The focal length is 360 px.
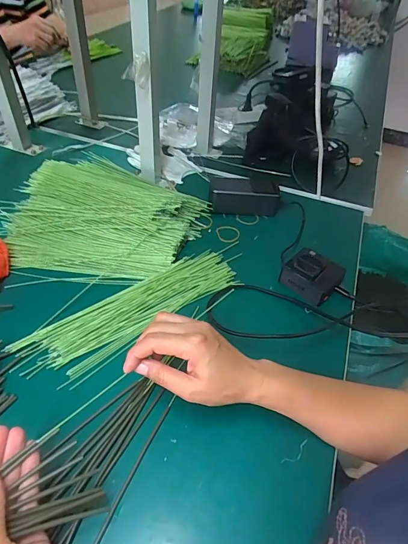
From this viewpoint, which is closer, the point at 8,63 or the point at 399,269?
the point at 8,63

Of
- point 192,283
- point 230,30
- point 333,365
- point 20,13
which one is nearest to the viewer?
point 333,365

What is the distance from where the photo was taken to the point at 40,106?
857mm

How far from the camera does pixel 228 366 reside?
0.363 m

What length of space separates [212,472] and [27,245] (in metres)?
0.427

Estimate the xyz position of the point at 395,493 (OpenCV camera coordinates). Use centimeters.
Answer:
(12.9, 15.0, 24.5)

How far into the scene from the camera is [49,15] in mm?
1206

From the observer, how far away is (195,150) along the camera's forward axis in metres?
0.820

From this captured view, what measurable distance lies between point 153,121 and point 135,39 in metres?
0.126

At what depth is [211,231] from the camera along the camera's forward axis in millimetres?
650

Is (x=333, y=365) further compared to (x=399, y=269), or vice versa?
(x=399, y=269)

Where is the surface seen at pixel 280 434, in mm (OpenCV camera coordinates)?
(86, 182, 406)

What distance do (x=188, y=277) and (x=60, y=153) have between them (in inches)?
16.46

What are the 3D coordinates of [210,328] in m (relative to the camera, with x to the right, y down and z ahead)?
(0.007, 0.059, 0.376)

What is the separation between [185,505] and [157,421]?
8.8 centimetres

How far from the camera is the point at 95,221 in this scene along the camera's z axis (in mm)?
586

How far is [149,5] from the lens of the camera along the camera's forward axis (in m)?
0.503

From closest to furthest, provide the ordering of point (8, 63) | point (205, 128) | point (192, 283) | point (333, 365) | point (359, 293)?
point (333, 365) → point (192, 283) → point (8, 63) → point (205, 128) → point (359, 293)

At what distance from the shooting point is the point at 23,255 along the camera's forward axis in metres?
0.565

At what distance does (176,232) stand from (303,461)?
365 mm

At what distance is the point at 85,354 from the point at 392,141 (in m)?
2.626

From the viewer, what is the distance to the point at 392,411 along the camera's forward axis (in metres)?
0.376

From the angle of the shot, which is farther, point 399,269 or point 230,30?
point 230,30
